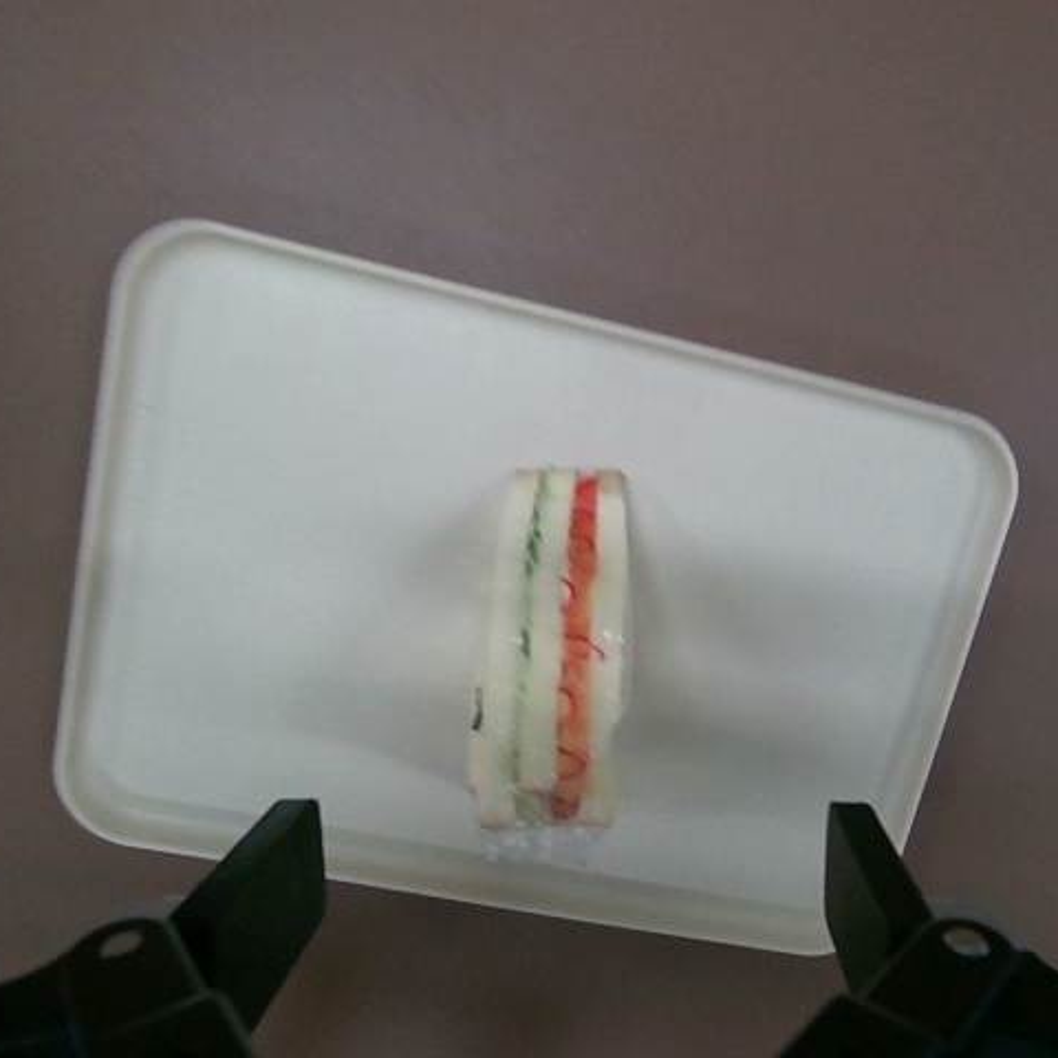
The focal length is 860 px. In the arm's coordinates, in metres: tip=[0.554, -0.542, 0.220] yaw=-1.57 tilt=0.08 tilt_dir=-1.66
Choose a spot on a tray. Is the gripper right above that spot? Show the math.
Tray: pixel (265, 486)
Spot straight below the gripper: (575, 611)
Error right in the picture: about -0.128 m
Error up in the picture: about 0.042 m
Picture right, in the arm's axes = (cos(yaw), sin(yaw)) = (cos(-1.57), sin(-1.57)) = (0.001, -1.000)
Picture up, in the arm's axes = (-sin(yaw), cos(yaw)) = (1.000, 0.001)
Move = error right * picture right + error up * picture up = -0.128 * (0.001, -1.000) + 0.042 * (1.000, 0.001) = (0.042, 0.128) m
New position = tip + move = (0.554, -0.542) + (0.042, 0.128) = (0.596, -0.414) m
Length of the move = sqrt(0.042^2 + 0.128^2) = 0.135 m
Lined up (within 0.02 m)? 0.135 >= 0.02, so no
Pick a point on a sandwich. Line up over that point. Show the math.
Sandwich: pixel (558, 662)
Spot straight below the gripper: (575, 611)
Error right in the picture: about -0.007 m
Error up in the picture: about -0.017 m
Picture right, in the arm's axes = (cos(yaw), sin(yaw)) = (cos(-1.57), sin(-1.57)) = (0.001, -1.000)
Picture up, in the arm's axes = (-sin(yaw), cos(yaw)) = (1.000, 0.001)
Move = error right * picture right + error up * picture up = -0.007 * (0.001, -1.000) + (-0.017) * (1.000, 0.001) = (-0.017, 0.007) m
New position = tip + move = (0.554, -0.542) + (-0.017, 0.007) = (0.537, -0.535) m
Length of the move = sqrt((-0.017)^2 + 0.007^2) = 0.018 m
Already lined up (within 0.02 m)? 0.018 < 0.02, so yes
